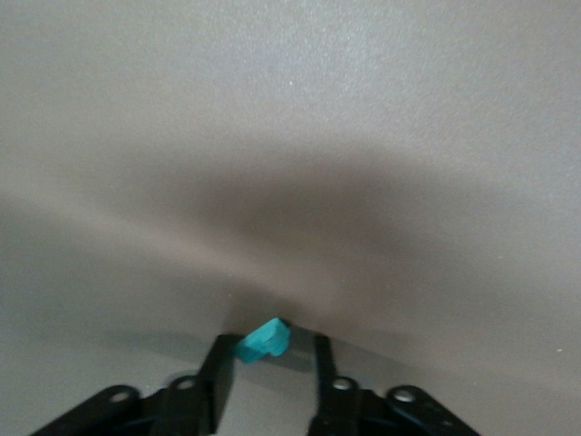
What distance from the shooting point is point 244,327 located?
6.11 inches

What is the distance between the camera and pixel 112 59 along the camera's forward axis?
0.129m

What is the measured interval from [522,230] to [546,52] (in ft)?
0.209

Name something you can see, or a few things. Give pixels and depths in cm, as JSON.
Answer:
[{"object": "small teal letter", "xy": [263, 342], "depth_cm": 14.3}]

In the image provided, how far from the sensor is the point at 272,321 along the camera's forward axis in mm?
151

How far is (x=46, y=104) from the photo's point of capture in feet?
0.442

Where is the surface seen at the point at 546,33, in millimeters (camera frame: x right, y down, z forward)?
(86, -64, 118)

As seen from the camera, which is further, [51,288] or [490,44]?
[51,288]

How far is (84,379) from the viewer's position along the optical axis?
0.168 metres

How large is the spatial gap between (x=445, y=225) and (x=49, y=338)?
18.3 cm

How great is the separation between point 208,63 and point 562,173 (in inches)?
5.40

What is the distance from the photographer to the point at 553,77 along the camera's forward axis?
122mm

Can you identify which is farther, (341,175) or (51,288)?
(51,288)

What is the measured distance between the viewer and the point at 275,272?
0.483 ft

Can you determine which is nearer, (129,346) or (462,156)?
(462,156)

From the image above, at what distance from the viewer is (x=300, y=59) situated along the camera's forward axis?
125 millimetres

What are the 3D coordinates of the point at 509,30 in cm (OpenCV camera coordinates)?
(7.4, -6.5, 11.9)

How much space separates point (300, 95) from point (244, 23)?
3.2 cm
